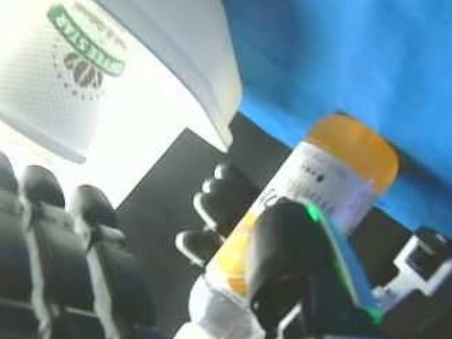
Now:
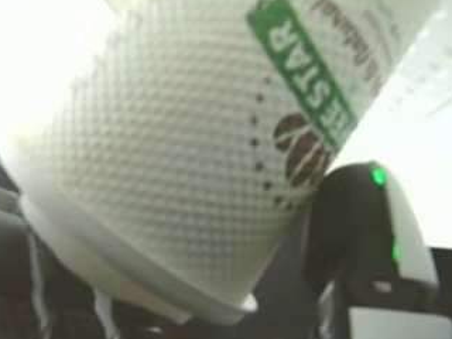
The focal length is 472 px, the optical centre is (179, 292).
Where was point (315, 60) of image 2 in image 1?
[77, 29]
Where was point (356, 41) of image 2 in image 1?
[96, 21]
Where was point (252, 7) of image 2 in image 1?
[48, 10]
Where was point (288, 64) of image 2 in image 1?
[65, 32]
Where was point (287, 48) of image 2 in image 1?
[64, 25]
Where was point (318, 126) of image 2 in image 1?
[87, 58]
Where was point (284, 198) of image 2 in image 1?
[78, 92]
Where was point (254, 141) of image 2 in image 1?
[54, 63]
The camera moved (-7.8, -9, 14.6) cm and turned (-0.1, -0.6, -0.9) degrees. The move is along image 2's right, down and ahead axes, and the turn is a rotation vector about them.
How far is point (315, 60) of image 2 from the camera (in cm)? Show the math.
Same point in image 1: (77, 29)
Lens distortion: small
Without the rotation = (77, 29) rotated by (0.1, 0.6, 0.9) degrees = (86, 27)
Shift in x = 86 - 315 = -229 px
Pixels from centre = 86 - 179 = -93 px
Depth = (focal length · move right - pixels from centre · move ahead) / shift = (472 · (-7.8) - (-93) · 14.6) / (-229) = (-3681.6 - (-1357.8)) / (-229) = -2323.8 / (-229) = 10.1 cm
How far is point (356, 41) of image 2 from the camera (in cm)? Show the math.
Same point in image 1: (96, 21)
Lens distortion: small
Without the rotation = (96, 21) rotated by (0.1, 0.6, 0.9) degrees = (105, 19)
Shift in x = 105 - 356 = -251 px
Pixels from centre = 105 - 179 = -74 px
Depth = (focal length · move right - pixels from centre · move ahead) / shift = (472 · (-7.8) - (-74) · 14.6) / (-251) = (-3681.6 - (-1080.4)) / (-251) = -2601.2 / (-251) = 10.4 cm
